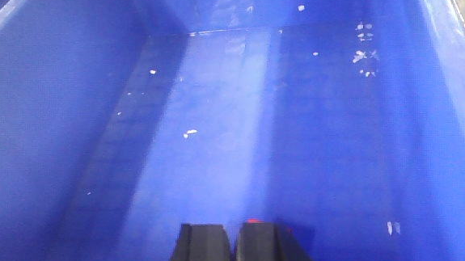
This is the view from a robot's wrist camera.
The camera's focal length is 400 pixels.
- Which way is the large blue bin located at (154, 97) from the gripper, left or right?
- For the large blue bin located at (154, 97), it's left.
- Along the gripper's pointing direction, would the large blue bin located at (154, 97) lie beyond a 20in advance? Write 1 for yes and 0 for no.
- 0
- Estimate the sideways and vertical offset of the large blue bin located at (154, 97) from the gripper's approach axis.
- To center the large blue bin located at (154, 97) on the tool axis, the gripper moves 3.7in left and 2.3in down.
